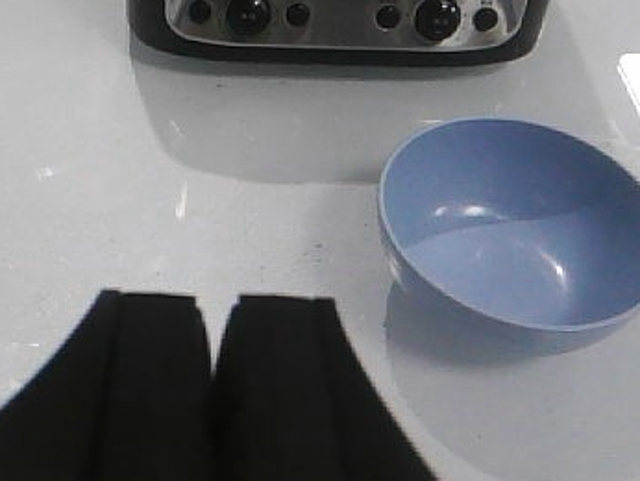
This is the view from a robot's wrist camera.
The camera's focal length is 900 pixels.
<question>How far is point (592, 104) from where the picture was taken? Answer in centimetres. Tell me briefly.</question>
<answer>The depth of point (592, 104) is 59.1 centimetres.</answer>
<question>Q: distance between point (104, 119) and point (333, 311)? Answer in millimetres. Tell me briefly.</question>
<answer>A string stretched from point (104, 119) to point (333, 311) would measure 451 millimetres.</answer>
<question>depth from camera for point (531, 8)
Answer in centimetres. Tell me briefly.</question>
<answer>The camera sees point (531, 8) at a depth of 56.2 centimetres.</answer>
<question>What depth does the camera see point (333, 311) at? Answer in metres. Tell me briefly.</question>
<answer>From where the picture was taken, point (333, 311) is about 0.115 metres away.</answer>
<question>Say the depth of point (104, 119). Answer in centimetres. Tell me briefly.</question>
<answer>Relative to the camera, point (104, 119) sits at a depth of 53.9 centimetres.</answer>
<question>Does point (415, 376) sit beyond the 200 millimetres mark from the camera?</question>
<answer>Yes</answer>
